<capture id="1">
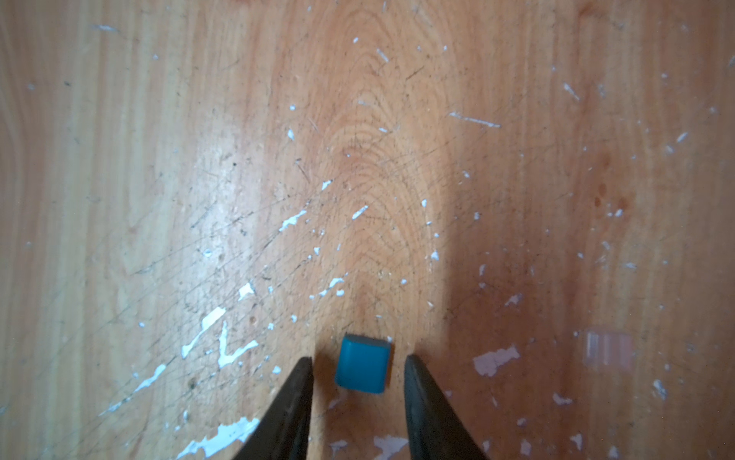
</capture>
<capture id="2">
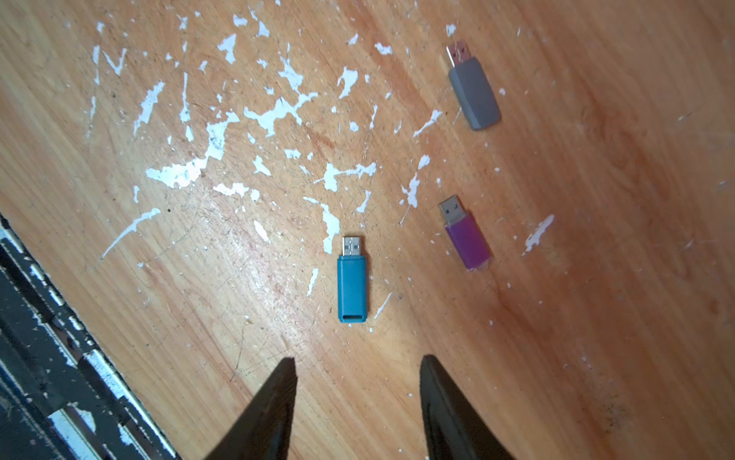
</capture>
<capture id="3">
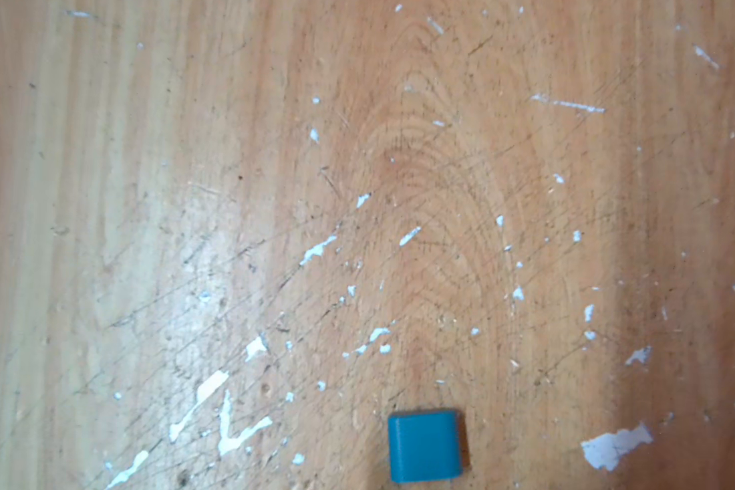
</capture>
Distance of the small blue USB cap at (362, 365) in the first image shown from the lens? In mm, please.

98

